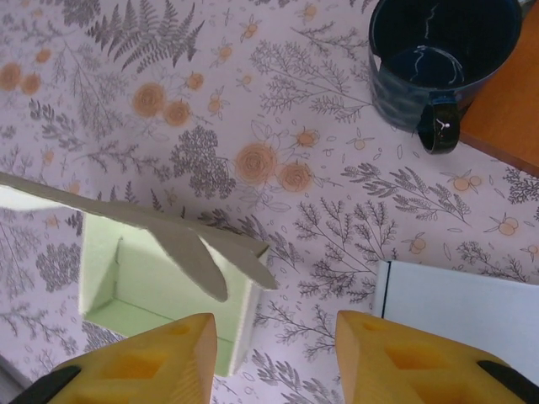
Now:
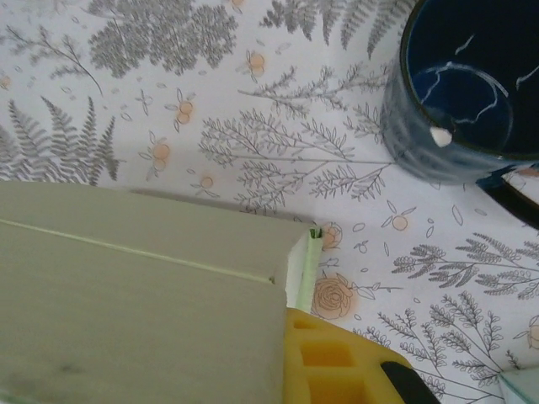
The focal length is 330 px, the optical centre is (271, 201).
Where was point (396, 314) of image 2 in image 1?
[332, 201]
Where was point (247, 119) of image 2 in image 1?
[288, 47]
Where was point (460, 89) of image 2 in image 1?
[435, 67]
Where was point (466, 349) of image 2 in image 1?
[368, 238]
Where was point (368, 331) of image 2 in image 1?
[309, 206]
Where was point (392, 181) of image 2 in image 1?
[366, 116]
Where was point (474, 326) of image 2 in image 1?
[379, 225]
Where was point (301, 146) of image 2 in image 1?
[316, 75]
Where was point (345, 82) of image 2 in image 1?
[363, 42]
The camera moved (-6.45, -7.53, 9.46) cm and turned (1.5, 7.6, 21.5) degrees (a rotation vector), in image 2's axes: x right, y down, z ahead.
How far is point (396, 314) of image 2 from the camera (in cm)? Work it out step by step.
Match in image 1: (332, 201)
Lens distortion: small
With the camera's turn undone = (332, 201) rotated by (-1.5, -7.6, -21.5) degrees = (286, 195)
Parallax in y = 195 - 314 = -119 px
Pixels from centre = 195 - 201 = -6 px
Depth = (focal length * move down - pixels from centre * move ahead) / parallax = (330 * (-7.53) - (-6) * 9.46) / (-119) = (-2484.9 - (-56.76)) / (-119) = -2428.14 / (-119) = 20.4 cm
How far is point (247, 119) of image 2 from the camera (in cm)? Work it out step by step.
Match in image 1: (288, 47)
Lens distortion: small
With the camera's turn undone = (288, 47) rotated by (-1.5, -7.6, -21.5) degrees = (189, 68)
Parallax in x = 189 - 247 = -58 px
Pixels from centre = 189 - 271 = -82 px
Depth = (focal length * move right - pixels from centre * move ahead) / parallax = (330 * (-6.45) - (-82) * 9.46) / (-58) = (-2128.5 - (-775.72)) / (-58) = -1352.78 / (-58) = 23.3 cm
